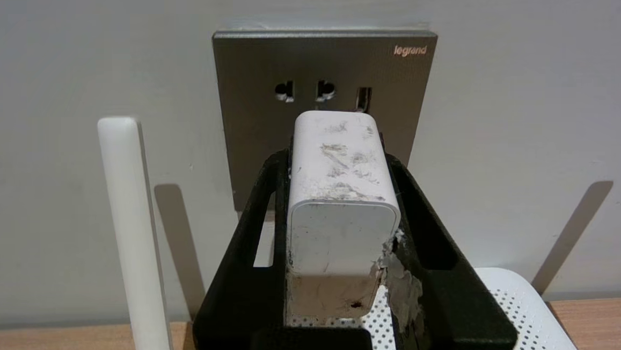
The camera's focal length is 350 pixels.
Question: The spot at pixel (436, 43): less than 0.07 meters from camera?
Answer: No.

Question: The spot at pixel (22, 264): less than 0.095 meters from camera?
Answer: No.

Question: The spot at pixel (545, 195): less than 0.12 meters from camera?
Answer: No.

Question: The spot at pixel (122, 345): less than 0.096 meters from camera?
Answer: No.

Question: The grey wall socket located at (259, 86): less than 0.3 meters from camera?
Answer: Yes.

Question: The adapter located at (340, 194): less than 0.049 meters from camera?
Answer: No.

